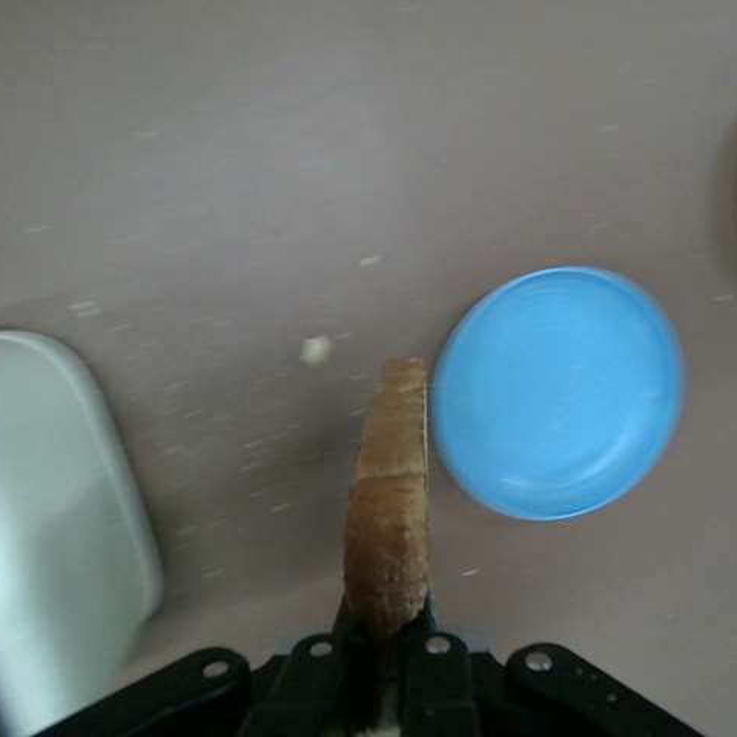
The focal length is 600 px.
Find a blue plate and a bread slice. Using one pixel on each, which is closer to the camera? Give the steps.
Blue plate: pixel (556, 383), depth ≈ 47.3 cm
Bread slice: pixel (386, 533), depth ≈ 12.9 cm
Depths: 12.9 < 47.3
Answer: bread slice
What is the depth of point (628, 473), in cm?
48.7
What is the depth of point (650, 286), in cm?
47.9
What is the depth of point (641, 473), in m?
0.483
